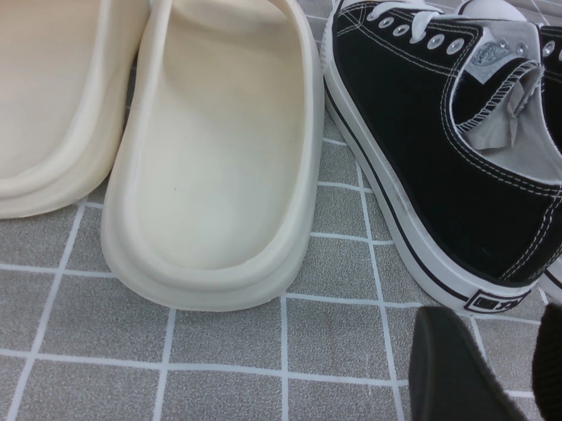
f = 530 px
The vector from the spot at (102, 58) to the black sneakers at pixel (443, 158) has a length of 7.5 inches.
Looking at the spot at (165, 390) and the spot at (102, 58), what sits nearer the lens is the spot at (165, 390).
Between the spot at (88, 168) and the spot at (208, 130), the greater distance from the camera belongs to the spot at (208, 130).
Between the spot at (165, 390) and the spot at (199, 278), the distance is 2.0 inches.
From the camera, the spot at (318, 29) is more distant than the black sneakers at pixel (443, 158) by 7.3 inches.
The estimated depth of the spot at (539, 192) from the camera is 9.5 inches.
